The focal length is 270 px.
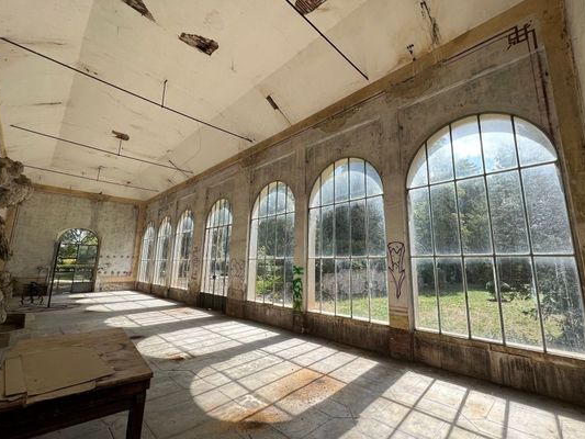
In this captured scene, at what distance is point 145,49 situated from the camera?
5.77 m

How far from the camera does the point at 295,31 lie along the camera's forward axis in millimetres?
5109

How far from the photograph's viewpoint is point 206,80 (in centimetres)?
651

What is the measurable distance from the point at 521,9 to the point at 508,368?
5.14 metres

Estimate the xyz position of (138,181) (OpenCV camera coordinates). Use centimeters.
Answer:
(-780, -195, 1411)

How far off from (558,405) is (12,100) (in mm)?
11675

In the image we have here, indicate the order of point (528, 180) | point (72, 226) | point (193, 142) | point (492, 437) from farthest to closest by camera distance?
point (72, 226)
point (193, 142)
point (528, 180)
point (492, 437)

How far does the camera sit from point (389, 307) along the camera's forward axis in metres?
4.70

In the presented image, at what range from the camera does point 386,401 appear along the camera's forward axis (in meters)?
3.08

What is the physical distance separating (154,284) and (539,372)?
47.6 ft

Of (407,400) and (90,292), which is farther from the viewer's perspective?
(90,292)

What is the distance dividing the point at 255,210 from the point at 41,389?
7043 millimetres

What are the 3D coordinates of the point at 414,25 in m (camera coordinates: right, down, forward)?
(2.10, -3.33, 4.52)

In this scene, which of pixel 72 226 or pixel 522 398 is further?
pixel 72 226

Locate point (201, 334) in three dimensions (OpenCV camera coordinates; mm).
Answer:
(-2011, 2554, 6096)

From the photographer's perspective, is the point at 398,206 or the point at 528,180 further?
the point at 398,206

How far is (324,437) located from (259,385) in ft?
4.27

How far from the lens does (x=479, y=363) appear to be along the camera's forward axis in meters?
3.68

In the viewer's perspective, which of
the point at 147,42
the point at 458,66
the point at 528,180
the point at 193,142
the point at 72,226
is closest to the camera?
the point at 528,180

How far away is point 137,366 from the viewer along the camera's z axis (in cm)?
205

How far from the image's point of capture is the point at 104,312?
8.83 metres

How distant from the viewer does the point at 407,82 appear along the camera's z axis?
4.99 metres

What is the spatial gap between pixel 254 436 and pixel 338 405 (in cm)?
102
